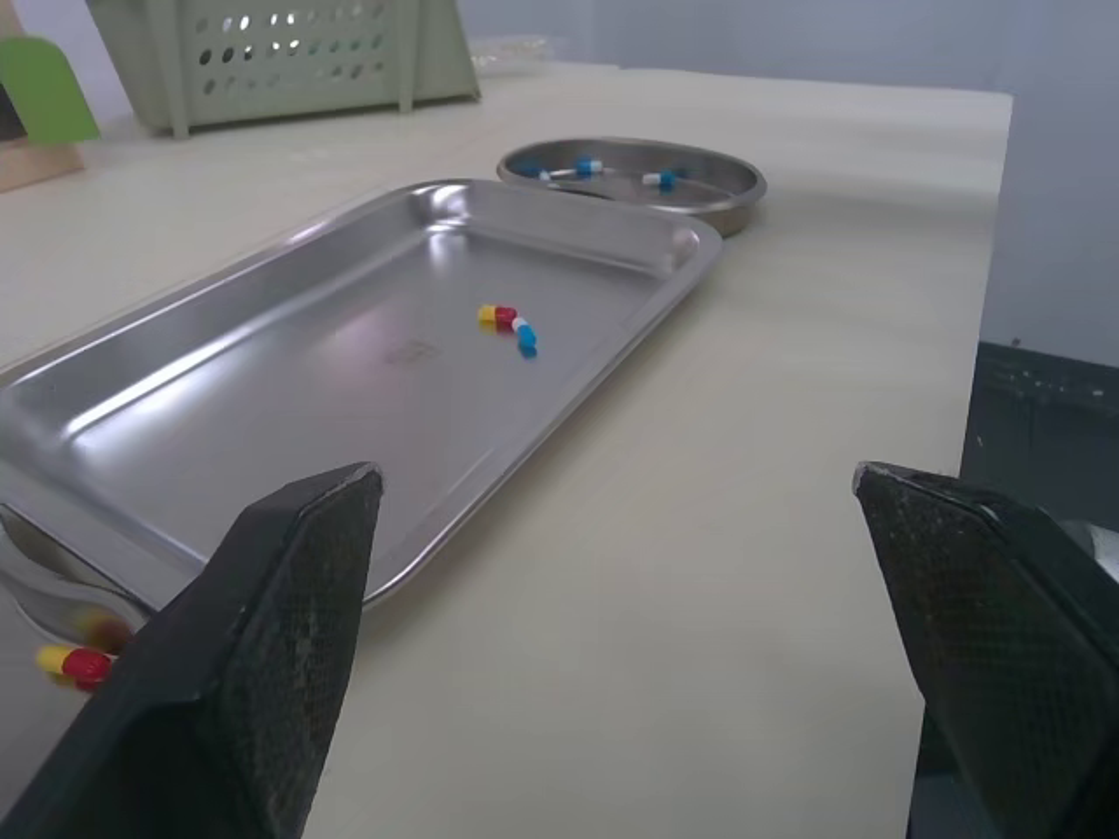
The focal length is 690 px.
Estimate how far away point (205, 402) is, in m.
0.282
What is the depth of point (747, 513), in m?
0.220
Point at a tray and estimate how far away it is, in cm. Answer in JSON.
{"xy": [336, 348], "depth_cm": 31.3}
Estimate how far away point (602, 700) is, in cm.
17.1
